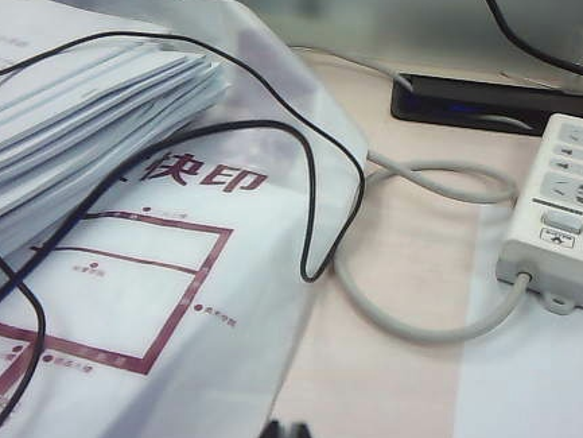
Quick sanity check: the spot at pixel (x=296, y=214) more than 10 cm out from the camera? True or false? Answer: true
Say the depth of the spot at pixel (x=411, y=188). Answer: about 42.9 cm
Give the depth of the spot at pixel (x=463, y=282) relative to the camera. Answer: about 34.6 cm
Using depth, how far is the spot at pixel (x=296, y=214) from the spot at pixel (x=217, y=297)? Answer: about 7.6 cm
Quick one: depth of the spot at pixel (x=580, y=90)? Answer: about 56.6 cm
